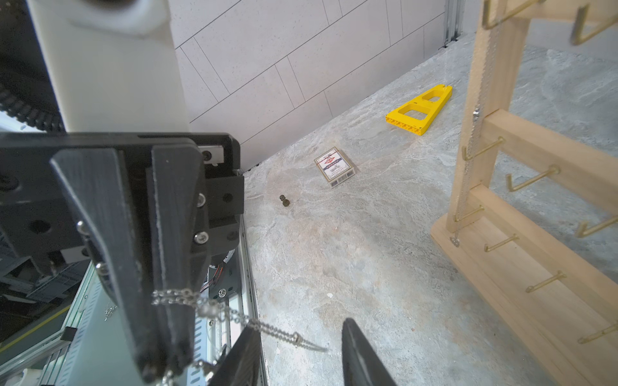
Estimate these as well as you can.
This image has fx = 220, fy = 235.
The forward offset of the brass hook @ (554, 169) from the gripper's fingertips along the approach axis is 8.3 centimeters.
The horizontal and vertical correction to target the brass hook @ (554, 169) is 17.5 centimeters to the right and 4.1 centimeters up.
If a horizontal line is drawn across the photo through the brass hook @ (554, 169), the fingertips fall below it.
